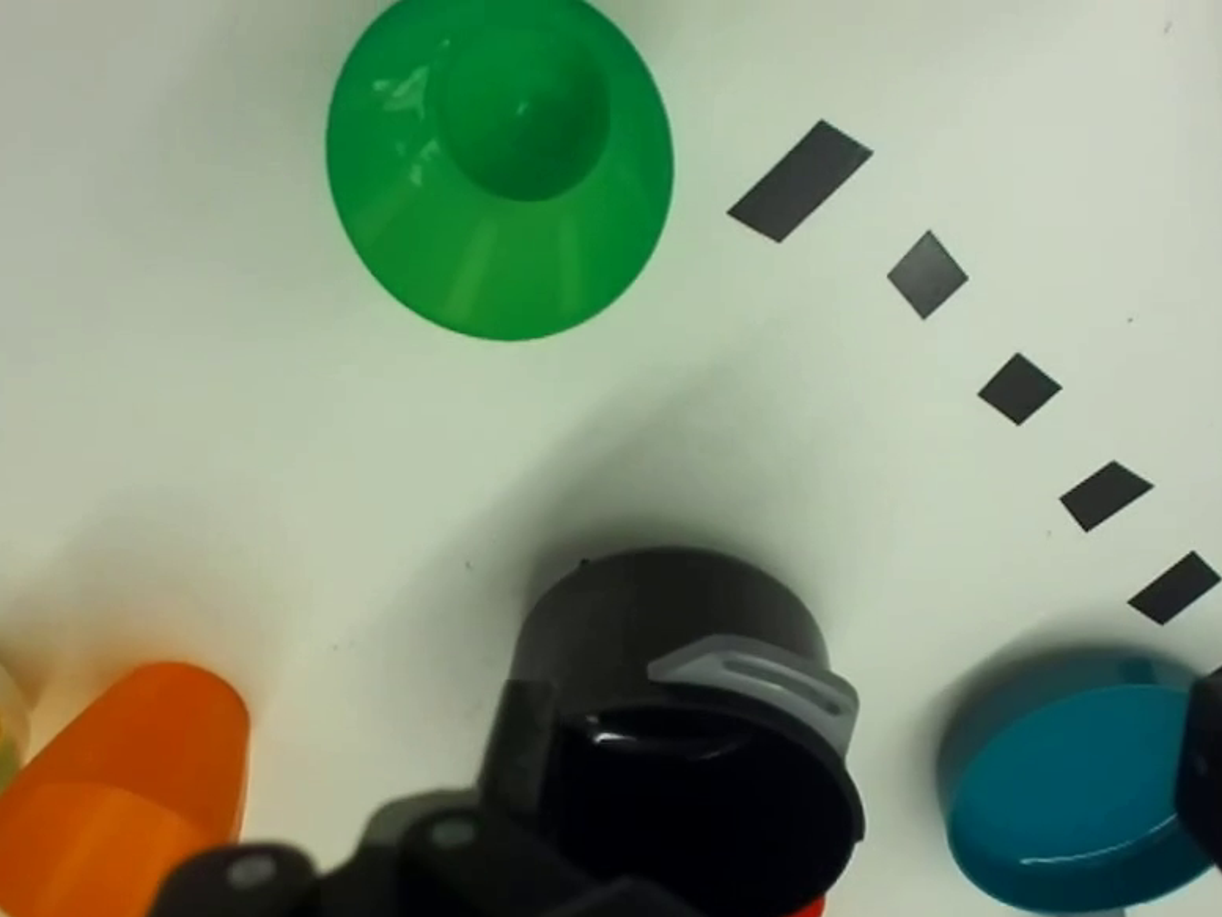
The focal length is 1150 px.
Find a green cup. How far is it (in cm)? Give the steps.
Pixel: (500, 220)
Edge pixels: (327, 170), (673, 170)
Size in the image = 673 - 327 = 346 px
Physical size ≈ 7.7 cm
Depth = focal length · physical size / size in the image = 1150 · 7.7 / 346 = 25.6 cm
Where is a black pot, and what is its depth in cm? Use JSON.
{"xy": [653, 606], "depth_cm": 34.3}
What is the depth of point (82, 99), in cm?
31.6
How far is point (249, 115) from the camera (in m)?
0.318
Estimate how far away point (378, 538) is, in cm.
38.7
